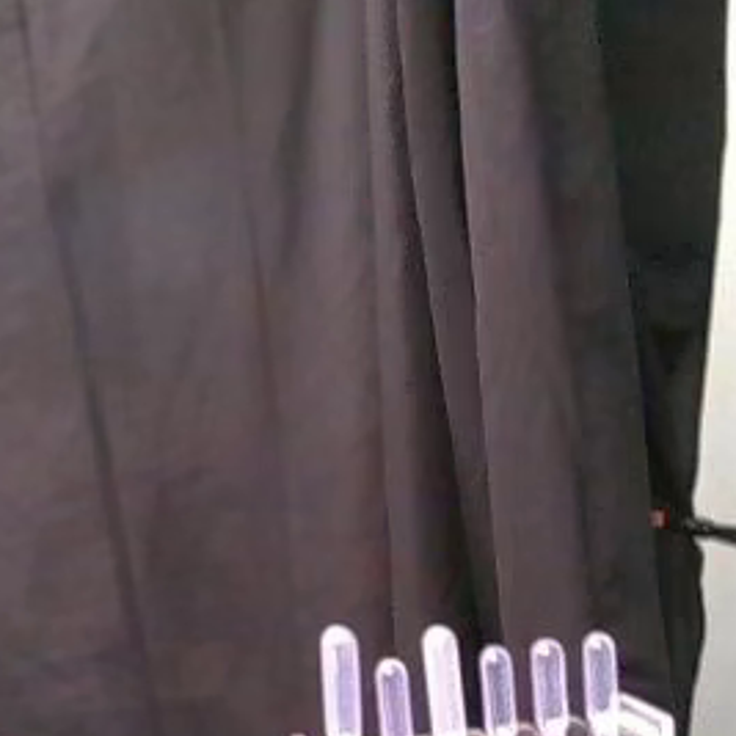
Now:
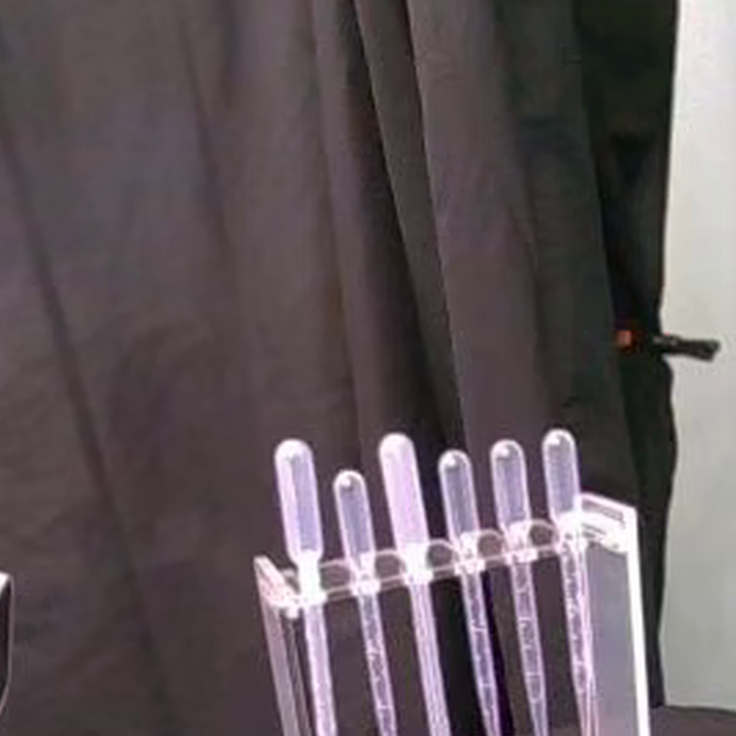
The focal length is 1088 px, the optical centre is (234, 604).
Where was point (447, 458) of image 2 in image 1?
[489, 654]
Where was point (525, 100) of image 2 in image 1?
[573, 299]
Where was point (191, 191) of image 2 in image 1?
[245, 350]
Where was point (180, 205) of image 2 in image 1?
[233, 362]
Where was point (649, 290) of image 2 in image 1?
[684, 476]
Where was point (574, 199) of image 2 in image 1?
[617, 394]
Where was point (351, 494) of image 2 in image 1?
[392, 683]
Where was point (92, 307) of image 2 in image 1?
[140, 451]
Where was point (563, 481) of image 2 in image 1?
[602, 681]
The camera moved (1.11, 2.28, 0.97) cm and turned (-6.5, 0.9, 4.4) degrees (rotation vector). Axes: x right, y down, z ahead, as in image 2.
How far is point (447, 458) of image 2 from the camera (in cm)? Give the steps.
Match in image 1: (489, 654)
Lens distortion: small
With the camera's turn undone = (489, 654) rotated by (6.5, -0.9, -4.4) degrees = (470, 512)
Disparity in y = 512 - 458 = 54 px
Pixels from centre = 512 - 604 = -92 px
Depth = (focal length * move down - pixels from centre * move ahead) / disparity = (1088 * 2.28 - (-92) * 0.97) / 54 = (2480.64 - (-89.24)) / 54 = 2569.88 / 54 = 47.6 cm
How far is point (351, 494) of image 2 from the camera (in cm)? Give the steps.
Match in image 1: (392, 683)
Lens distortion: small
With the camera's turn undone = (392, 683) rotated by (6.5, -0.9, -4.4) degrees = (375, 548)
Disparity in y = 548 - 494 = 54 px
Pixels from centre = 548 - 604 = -56 px
Depth = (focal length * move down - pixels from centre * move ahead) / disparity = (1088 * 2.28 - (-56) * 0.97) / 54 = (2480.64 - (-54.32)) / 54 = 2534.96 / 54 = 46.9 cm
